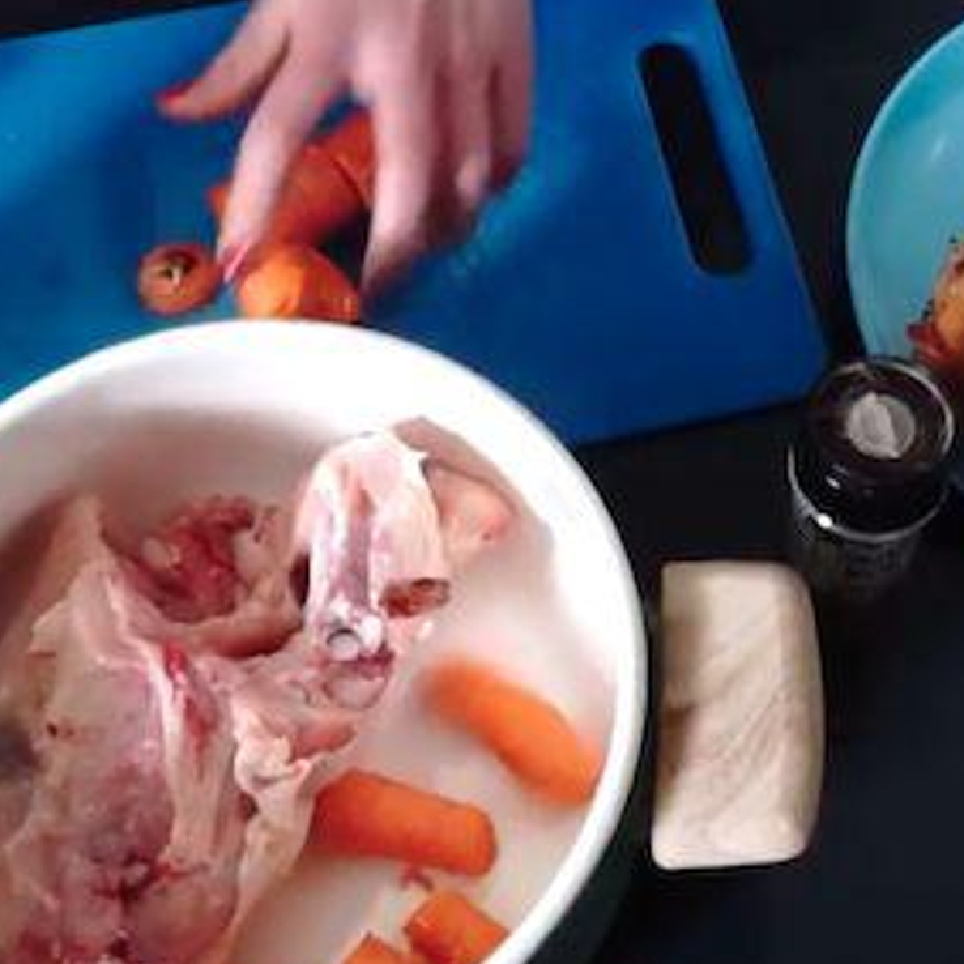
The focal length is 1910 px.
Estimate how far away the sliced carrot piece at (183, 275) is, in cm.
71.3
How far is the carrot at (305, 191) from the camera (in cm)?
71.5
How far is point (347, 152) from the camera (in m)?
0.72
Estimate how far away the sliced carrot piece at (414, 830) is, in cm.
59.2
